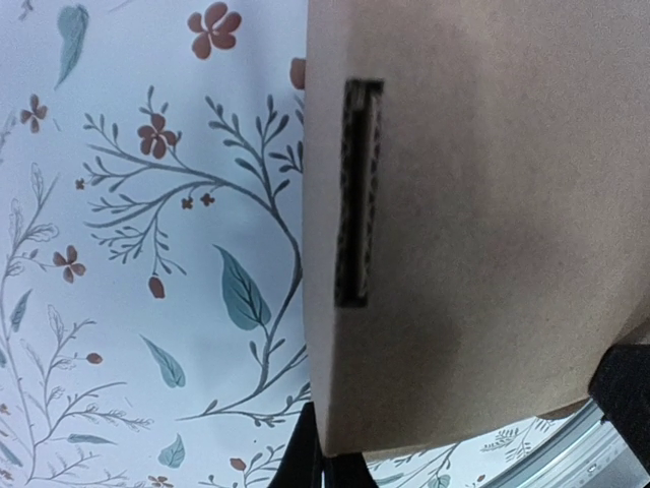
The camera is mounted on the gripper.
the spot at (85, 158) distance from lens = 9.2 centimetres
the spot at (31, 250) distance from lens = 9.8 centimetres
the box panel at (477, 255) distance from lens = 4.7 centimetres
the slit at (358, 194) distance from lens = 4.2 centimetres
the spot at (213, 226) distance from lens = 10.4 centimetres
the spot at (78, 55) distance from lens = 8.0 centimetres
